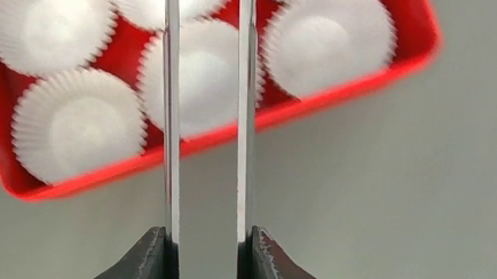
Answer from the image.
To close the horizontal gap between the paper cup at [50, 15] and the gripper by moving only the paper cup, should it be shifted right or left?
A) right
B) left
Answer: A
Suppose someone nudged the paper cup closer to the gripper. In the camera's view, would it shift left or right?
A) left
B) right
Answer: B
